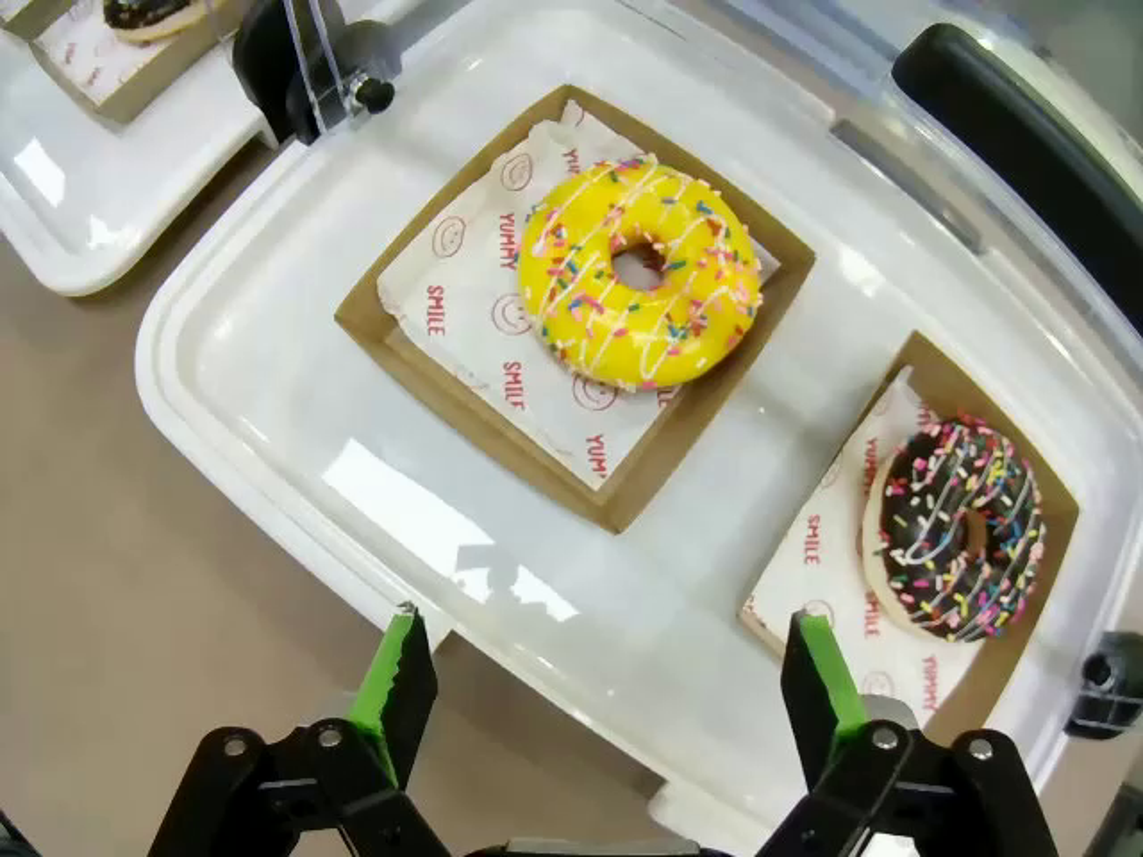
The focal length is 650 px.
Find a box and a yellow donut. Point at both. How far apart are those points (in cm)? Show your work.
Box: at (613, 507), depth ≈ 24.2 cm
Yellow donut: at (625, 338), depth ≈ 22.6 cm
Gap in the image plane ≈ 6.2 cm
Depth gap = 24.2 - 22.6 = 1.6 cm
Distance = √(gap in the image plane² + depth gap²) = √(6.2² + 1.6²) = 6.4 cm
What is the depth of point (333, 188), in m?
0.251
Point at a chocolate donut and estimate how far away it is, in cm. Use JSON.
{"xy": [954, 527], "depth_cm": 22.0}
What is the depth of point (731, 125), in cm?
27.7
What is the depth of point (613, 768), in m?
0.237
